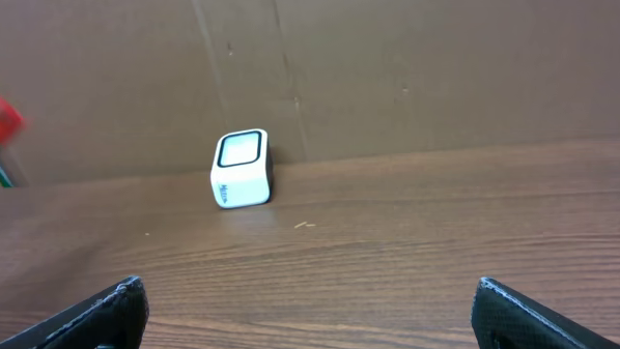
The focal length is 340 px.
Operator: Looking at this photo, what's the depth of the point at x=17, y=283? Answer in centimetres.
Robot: 45.9 cm
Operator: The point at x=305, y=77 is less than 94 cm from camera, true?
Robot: yes
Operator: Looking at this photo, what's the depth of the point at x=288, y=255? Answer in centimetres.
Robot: 40.9 cm
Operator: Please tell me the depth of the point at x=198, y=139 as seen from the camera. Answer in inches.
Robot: 27.6 in
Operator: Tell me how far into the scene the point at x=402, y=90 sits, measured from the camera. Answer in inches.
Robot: 22.3 in
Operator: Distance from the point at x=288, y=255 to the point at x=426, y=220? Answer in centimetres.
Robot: 17.7 cm
